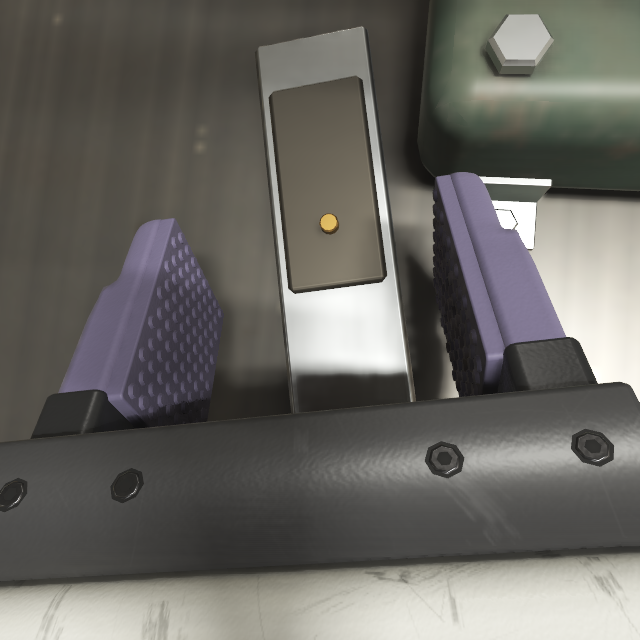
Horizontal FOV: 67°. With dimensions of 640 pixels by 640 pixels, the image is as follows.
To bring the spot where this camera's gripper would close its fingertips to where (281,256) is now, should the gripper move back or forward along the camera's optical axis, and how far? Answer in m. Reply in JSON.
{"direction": "forward", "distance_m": 0.030}

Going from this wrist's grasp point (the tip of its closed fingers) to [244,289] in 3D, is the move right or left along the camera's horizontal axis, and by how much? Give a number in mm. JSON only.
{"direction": "left", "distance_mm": 24}

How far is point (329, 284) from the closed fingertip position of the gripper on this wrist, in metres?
0.025

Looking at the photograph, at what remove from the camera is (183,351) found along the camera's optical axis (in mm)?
114

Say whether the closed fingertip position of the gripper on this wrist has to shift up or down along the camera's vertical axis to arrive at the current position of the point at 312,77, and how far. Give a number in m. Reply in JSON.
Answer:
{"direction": "up", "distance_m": 0.065}

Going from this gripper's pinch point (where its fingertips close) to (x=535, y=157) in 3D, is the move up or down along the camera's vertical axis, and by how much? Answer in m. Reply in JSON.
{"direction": "up", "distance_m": 0.025}

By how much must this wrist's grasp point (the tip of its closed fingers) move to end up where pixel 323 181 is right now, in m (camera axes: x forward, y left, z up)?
(0.026, -0.003, 0.027)

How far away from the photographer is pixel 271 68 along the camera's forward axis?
16.7cm

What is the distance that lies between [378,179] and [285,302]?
1.98 inches

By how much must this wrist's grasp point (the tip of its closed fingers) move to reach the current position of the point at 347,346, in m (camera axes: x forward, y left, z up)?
(0.024, -0.010, -0.026)

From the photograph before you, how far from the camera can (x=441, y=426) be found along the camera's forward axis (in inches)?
2.53

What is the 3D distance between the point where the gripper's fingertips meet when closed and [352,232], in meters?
0.028

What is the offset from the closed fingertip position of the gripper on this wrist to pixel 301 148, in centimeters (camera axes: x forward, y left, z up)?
(2.8, 0.5, 3.9)

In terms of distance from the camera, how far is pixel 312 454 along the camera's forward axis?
2.56 inches

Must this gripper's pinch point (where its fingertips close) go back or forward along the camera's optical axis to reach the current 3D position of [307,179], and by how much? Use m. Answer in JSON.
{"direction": "forward", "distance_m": 0.027}

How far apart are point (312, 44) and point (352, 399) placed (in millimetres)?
121

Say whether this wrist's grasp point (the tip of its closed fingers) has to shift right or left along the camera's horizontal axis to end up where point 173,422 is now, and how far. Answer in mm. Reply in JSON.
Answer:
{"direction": "left", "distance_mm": 31}

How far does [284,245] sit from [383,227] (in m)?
0.033

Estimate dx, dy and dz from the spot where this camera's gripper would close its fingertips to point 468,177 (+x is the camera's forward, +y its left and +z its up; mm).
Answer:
(-22, -35, 14)

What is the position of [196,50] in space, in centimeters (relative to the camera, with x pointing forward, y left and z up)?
(17.6, 4.5, 9.8)
